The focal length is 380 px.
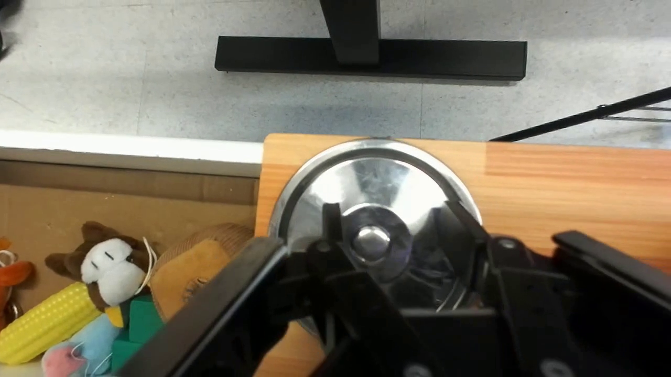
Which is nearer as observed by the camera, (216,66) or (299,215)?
(299,215)

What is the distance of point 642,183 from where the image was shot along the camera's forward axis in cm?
16.9

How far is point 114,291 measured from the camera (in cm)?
26.1

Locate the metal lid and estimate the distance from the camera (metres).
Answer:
(377, 184), 0.175 metres

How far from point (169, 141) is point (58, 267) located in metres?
0.137

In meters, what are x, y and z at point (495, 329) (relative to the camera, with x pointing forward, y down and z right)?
(0.090, 0.033, 0.037)

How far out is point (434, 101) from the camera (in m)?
0.746

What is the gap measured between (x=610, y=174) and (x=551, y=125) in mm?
514

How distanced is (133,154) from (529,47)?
2.447 feet

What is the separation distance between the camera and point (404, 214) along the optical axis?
17.2 centimetres

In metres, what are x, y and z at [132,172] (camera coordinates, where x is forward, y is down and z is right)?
(0.297, -0.013, -0.157)

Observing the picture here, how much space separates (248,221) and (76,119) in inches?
31.74

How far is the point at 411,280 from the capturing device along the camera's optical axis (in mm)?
171

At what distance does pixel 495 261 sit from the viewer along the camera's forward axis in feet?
0.374

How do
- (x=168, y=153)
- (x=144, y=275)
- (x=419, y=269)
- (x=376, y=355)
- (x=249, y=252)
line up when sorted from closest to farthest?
(x=376, y=355) → (x=249, y=252) → (x=419, y=269) → (x=168, y=153) → (x=144, y=275)

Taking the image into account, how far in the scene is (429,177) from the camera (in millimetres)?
173

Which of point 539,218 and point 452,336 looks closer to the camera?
point 452,336

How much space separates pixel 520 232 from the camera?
17.4cm
